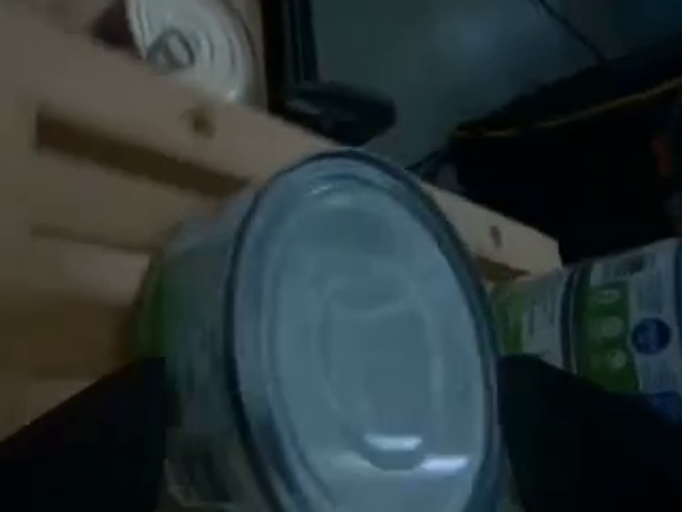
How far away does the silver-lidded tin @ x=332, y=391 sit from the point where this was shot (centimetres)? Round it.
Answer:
The depth is 11 centimeters.
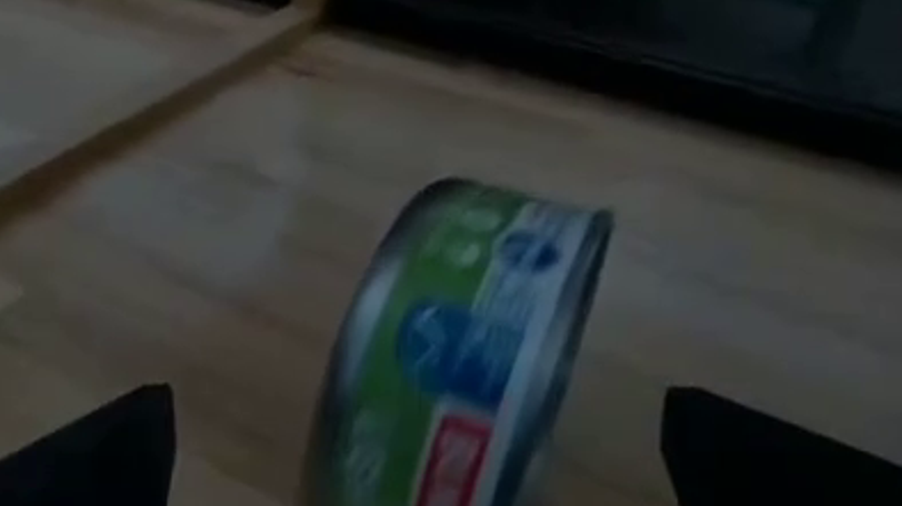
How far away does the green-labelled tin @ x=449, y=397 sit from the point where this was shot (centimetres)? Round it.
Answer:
The depth is 12 centimeters.
